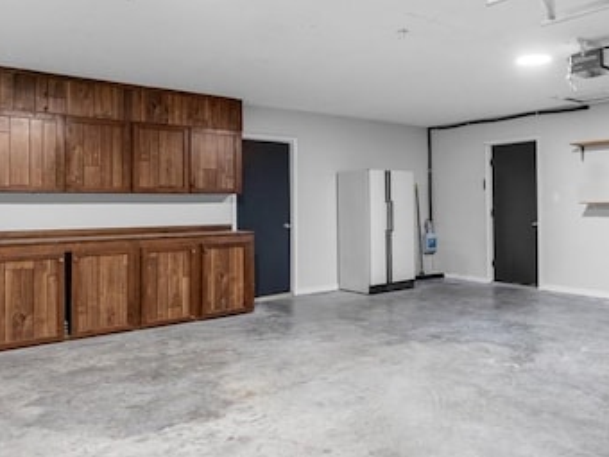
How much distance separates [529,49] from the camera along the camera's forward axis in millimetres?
4782

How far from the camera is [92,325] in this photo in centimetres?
538

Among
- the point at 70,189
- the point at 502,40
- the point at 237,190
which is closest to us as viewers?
the point at 502,40

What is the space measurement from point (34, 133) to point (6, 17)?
165cm

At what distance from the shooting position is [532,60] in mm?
5050

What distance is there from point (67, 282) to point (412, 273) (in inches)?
189

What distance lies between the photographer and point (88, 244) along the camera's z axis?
17.6 ft

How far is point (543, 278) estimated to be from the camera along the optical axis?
25.9 ft

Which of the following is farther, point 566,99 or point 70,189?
point 566,99

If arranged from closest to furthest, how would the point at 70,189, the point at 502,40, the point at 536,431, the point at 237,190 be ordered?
the point at 536,431 < the point at 502,40 < the point at 70,189 < the point at 237,190

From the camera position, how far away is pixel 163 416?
10.9 ft

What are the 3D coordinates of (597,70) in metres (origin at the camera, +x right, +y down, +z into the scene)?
(2.34, -1.25, 4.53)

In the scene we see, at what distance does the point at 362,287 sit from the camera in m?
7.77

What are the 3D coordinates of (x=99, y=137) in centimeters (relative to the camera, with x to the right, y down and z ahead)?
(-209, -92, 581)

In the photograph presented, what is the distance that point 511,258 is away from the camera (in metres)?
8.36

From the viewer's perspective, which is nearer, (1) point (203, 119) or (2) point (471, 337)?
(2) point (471, 337)

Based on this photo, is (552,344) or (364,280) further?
(364,280)

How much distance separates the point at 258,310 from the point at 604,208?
4.63 metres

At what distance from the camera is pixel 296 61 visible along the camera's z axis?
201 inches

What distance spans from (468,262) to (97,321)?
5.74 m

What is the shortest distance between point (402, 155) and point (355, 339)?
15.1 feet

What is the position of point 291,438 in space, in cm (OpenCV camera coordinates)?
(-7, 112, 297)

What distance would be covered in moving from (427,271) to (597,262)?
2597mm
